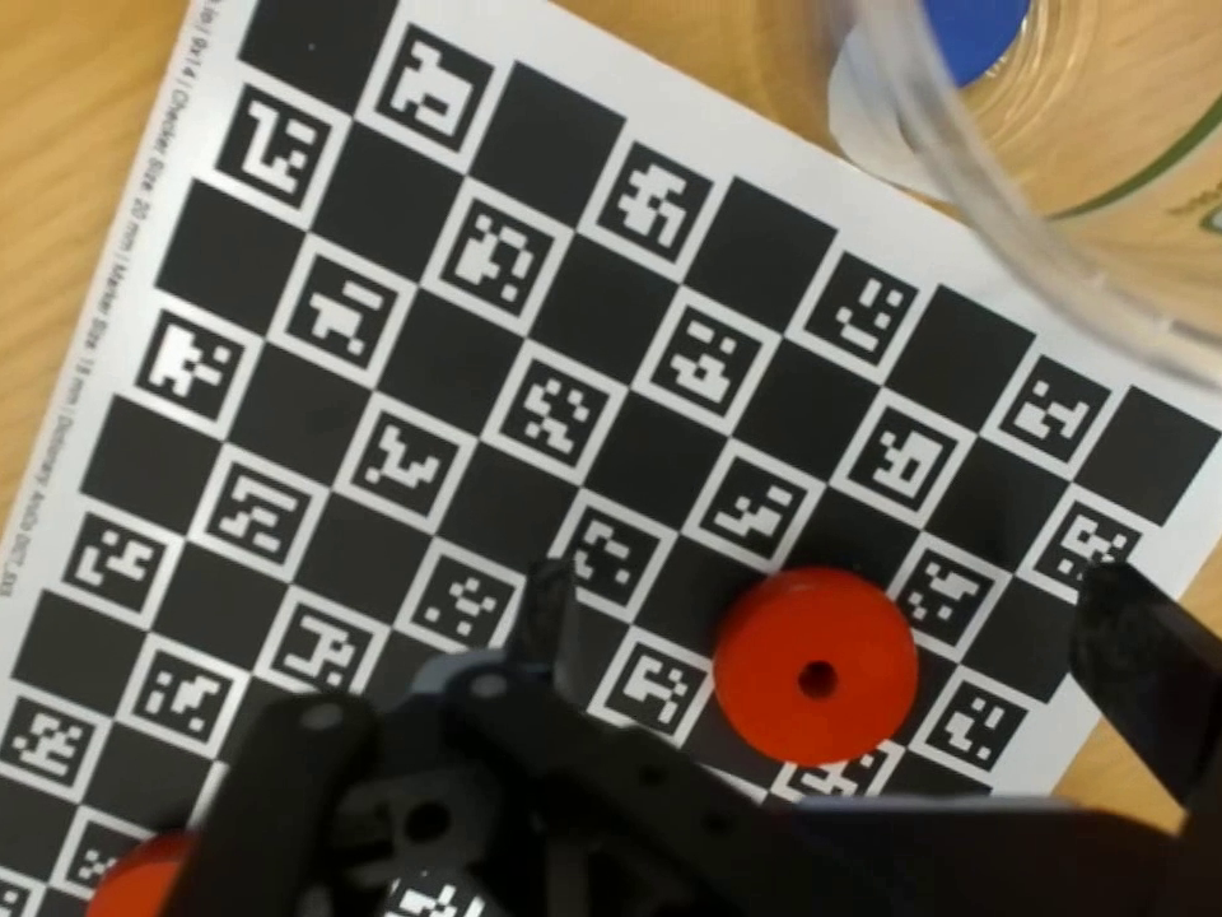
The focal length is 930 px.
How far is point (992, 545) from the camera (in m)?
0.17
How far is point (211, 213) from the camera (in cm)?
15.5
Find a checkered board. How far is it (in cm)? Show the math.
Location: (516, 320)
Edge pixels: (53, 404), (1066, 761)
Span in the image = √((1066 - 53)² + (761 - 404)²) = 1074 px
True span ≈ 19.9 cm
Distance from the camera = focal length × true span / span in the image = 930 × 19.9 / 1074 = 17.2 cm
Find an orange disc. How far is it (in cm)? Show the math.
Location: (816, 666)
Edge pixels: (714, 667), (918, 667)
Span in the image = 918 - 714 = 204 px
True span ≈ 3.7 cm
Distance from the camera = focal length × true span / span in the image = 930 × 3.7 / 204 = 16.9 cm
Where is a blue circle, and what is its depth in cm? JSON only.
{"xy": [969, 42], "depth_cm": 15.3}
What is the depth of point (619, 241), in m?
0.16
